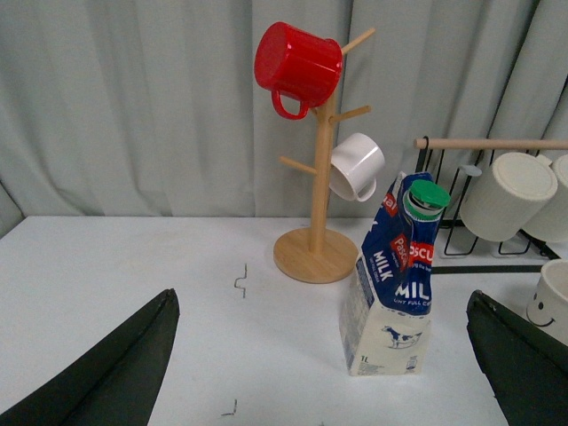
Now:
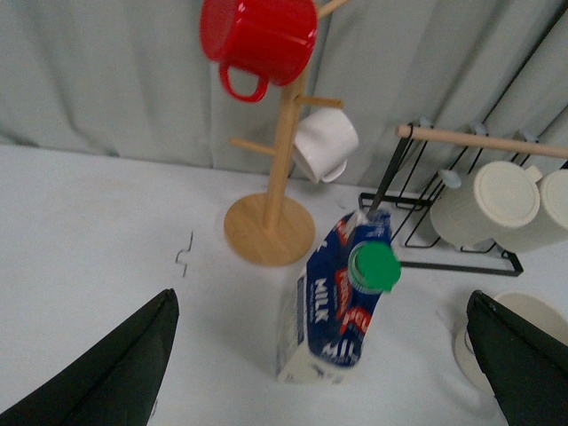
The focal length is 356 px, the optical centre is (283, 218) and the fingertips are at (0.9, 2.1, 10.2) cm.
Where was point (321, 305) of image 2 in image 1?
[384, 268]
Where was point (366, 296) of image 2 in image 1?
[426, 225]
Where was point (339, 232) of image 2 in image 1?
[387, 206]
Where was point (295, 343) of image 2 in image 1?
[365, 310]
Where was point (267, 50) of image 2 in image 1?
[308, 75]
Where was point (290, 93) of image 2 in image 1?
[325, 115]
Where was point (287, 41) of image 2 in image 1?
[321, 69]
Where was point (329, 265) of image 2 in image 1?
[383, 240]
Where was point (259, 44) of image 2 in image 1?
[302, 71]
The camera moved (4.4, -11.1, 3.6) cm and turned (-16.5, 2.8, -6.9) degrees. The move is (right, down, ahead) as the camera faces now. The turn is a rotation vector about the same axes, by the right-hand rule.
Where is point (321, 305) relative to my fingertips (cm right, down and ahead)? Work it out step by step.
In image 1: (384, 268)
Lens distortion: small
Corrected for the turn = (384, 268) rotated by (16.5, -2.8, 6.9) degrees = (365, 176)
Disparity in y = 176 - 305 = -129 px
Pixels from centre = 176 - 218 = -42 px
Depth = (focal length * move down - pixels from centre * move ahead) / disparity = (356 * (-11.1) - (-42) * 3.6) / (-129) = (-3951.6 - (-151.2)) / (-129) = -3800.4 / (-129) = 29.5 cm
Right of the camera = (x - centre x) * depth / focal length = (321 - 283) * 29.5 / 356 = 3.1 cm
Down from the camera = (y - centre y) * depth / focal length = (305 - 218) * 29.5 / 356 = 7.2 cm
From the fingertips = (right, down, depth) - fingertips = (3.1, 7.2, 29.5) - (0.9, 2.1, 10.2) = (2.2, 5.1, 19.3) cm
Between the fingers? no
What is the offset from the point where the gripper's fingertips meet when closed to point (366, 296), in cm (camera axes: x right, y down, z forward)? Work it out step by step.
In image 1: (426, 225)
Lens distortion: small
Corrected for the turn = (426, 225) rotated by (16.5, -2.8, 6.9) degrees = (414, 138)
Disparity in y = 138 - 296 = -158 px
Pixels from centre = 138 - 218 = -80 px
Depth = (focal length * move down - pixels from centre * move ahead) / disparity = (356 * (-11.1) - (-80) * 3.6) / (-158) = (-3951.6 - (-288)) / (-158) = -3663.6 / (-158) = 23.2 cm
Right of the camera = (x - centre x) * depth / focal length = (366 - 283) * 23.2 / 356 = 5.4 cm
Down from the camera = (y - centre y) * depth / focal length = (296 - 218) * 23.2 / 356 = 5.1 cm
From the fingertips = (right, down, depth) - fingertips = (5.4, 5.1, 23.2) - (0.9, 2.1, 10.2) = (4.5, 3.0, 13.0) cm
Between the fingers? no
